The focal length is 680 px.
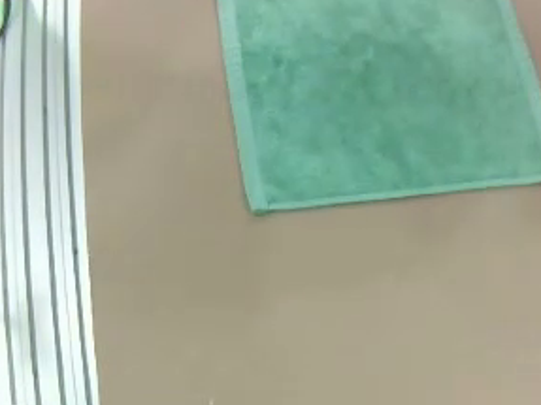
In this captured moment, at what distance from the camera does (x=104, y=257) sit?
0.64 metres

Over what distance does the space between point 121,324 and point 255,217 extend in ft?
0.54

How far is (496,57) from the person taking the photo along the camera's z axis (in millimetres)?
730

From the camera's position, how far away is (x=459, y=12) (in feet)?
2.46

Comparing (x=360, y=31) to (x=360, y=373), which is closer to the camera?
(x=360, y=373)

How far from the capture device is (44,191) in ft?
2.66

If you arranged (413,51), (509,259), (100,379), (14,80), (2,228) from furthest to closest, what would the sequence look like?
(14,80) → (2,228) → (413,51) → (509,259) → (100,379)

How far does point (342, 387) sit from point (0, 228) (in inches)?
18.08

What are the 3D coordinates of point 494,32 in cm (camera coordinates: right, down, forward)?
(25.3, -19.9, 74.1)

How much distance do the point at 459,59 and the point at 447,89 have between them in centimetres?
4.3

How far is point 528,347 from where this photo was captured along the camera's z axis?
2.041 ft

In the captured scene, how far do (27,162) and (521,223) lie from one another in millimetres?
584

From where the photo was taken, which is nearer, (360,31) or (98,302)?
(98,302)

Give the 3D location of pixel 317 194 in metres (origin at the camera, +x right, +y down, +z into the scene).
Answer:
(0.046, -0.008, 0.667)

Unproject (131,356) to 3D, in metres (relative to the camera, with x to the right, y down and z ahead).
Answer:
(-0.129, 0.140, 0.609)

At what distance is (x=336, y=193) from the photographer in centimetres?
66.8

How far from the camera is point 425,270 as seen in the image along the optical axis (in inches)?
25.40

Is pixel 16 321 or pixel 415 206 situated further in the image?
pixel 16 321

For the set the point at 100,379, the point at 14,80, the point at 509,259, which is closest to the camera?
the point at 100,379

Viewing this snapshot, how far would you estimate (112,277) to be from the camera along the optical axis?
634 mm

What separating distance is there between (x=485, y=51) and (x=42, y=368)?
0.61 metres

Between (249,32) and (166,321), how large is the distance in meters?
0.32

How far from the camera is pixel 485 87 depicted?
2.348 feet
